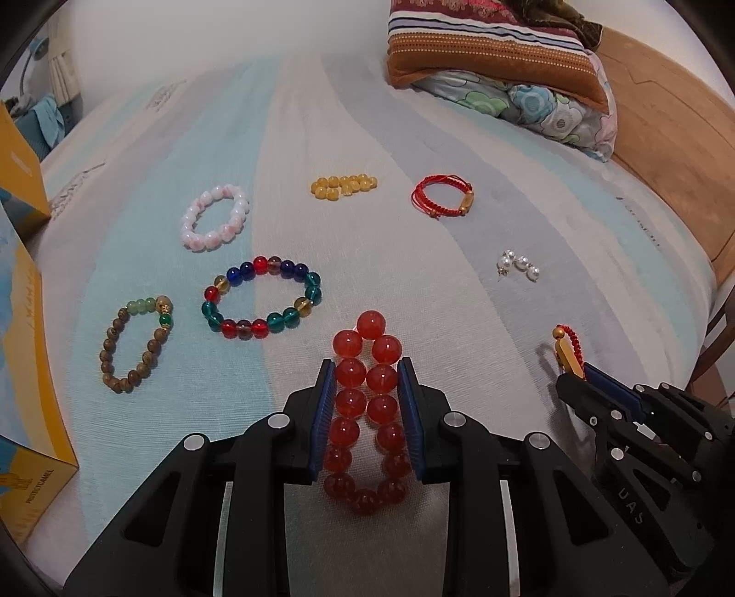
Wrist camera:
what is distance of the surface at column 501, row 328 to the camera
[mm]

~167 millimetres

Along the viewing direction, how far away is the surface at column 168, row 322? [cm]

~13.7 centimetres

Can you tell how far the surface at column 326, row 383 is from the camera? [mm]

~101 millimetres

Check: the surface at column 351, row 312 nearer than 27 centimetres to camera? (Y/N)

Y

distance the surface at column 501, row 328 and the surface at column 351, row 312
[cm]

~9.6 centimetres

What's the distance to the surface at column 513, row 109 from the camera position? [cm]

~58.6 centimetres

